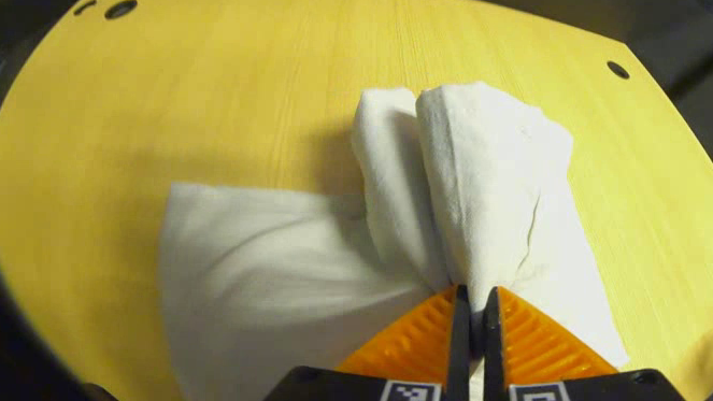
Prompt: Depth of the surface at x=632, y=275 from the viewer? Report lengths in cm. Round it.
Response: About 24 cm.

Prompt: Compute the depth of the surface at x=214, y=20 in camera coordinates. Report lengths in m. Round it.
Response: About 0.34 m.

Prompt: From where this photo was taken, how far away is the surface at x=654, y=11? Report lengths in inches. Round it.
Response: About 14 in.

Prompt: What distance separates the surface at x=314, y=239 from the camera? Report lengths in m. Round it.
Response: About 0.21 m.

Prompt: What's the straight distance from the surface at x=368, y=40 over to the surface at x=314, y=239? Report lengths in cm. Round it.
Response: About 28 cm.

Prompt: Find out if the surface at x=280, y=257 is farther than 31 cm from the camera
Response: No.

